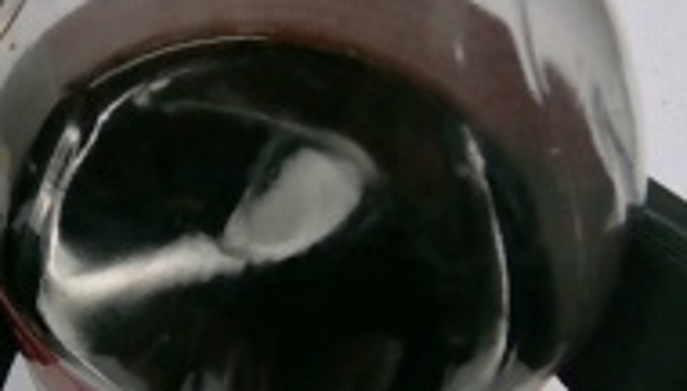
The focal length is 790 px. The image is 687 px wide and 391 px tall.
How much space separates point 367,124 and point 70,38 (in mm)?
27

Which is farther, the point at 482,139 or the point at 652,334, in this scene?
the point at 652,334

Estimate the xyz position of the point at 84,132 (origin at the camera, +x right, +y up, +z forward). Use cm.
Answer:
(-2.2, 0.5, 6.5)

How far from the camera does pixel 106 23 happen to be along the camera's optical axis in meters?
0.066

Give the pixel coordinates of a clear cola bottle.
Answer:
[298, 219]

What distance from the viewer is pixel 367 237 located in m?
0.065

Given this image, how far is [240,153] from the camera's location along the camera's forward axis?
6.4 centimetres

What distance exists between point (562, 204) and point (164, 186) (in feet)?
0.116

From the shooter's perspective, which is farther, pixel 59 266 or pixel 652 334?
pixel 652 334

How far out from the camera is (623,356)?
0.306 ft

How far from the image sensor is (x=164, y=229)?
6.4 cm

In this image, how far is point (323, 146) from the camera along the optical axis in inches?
2.53

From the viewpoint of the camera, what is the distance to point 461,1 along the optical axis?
0.214 ft

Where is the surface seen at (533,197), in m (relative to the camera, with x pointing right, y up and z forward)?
(0.016, 0.000, 0.071)

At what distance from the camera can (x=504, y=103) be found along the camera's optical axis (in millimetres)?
68
